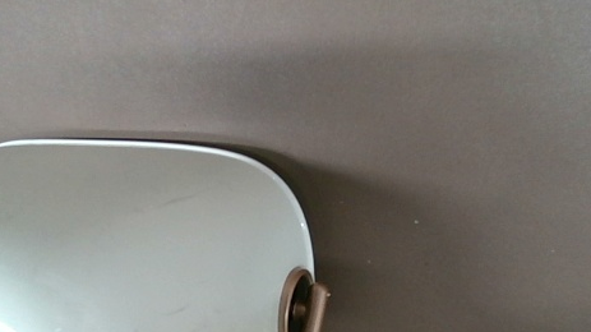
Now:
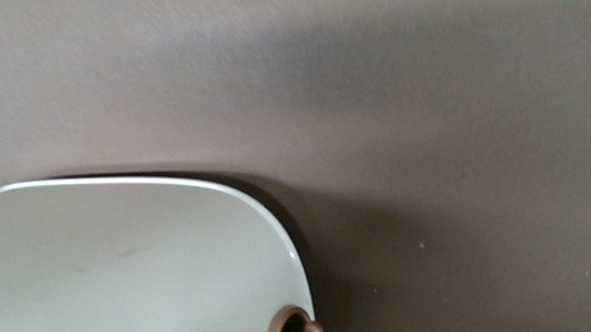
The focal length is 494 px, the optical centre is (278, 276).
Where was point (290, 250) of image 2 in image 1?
[300, 217]
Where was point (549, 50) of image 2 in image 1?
[539, 60]
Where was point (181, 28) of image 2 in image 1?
[212, 6]
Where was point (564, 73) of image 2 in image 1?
[550, 80]
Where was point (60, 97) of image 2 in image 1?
[74, 60]
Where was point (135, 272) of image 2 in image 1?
[179, 218]
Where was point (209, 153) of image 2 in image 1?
[224, 126]
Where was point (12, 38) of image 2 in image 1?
out of view
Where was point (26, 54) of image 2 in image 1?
[41, 14]
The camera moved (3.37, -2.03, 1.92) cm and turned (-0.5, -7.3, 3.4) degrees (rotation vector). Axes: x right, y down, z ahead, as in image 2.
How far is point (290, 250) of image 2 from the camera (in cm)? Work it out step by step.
Same point in image 1: (300, 217)
Lens distortion: small
With the camera's turn undone = (300, 217) rotated by (0.5, 7.3, -3.4) degrees = (360, 209)
Disparity in x = 360 − 290 = 70 px
Pixels from centre = 360 − 278 = 82 px
Depth = (focal length × move right − pixels from centre × move ahead) ÷ disparity = (494 × 3.37 − 82 × 1.92) ÷ 70 = (1664.78 − 157.44) ÷ 70 = 1507.34 ÷ 70 = 21.5 cm
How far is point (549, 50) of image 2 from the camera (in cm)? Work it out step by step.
Same point in image 1: (539, 60)
Lens distortion: small
With the camera's turn undone = (539, 60) rotated by (0.5, 7.3, -3.4) degrees = (612, 19)
Disparity in x = 612 − 549 = 63 px
Pixels from centre = 612 − 278 = 334 px
Depth = (focal length × move right − pixels from centre × move ahead) ÷ disparity = (494 × 3.37 − 334 × 1.92) ÷ 63 = (1664.78 − 641.28) ÷ 63 = 1023.5 ÷ 63 = 16.2 cm
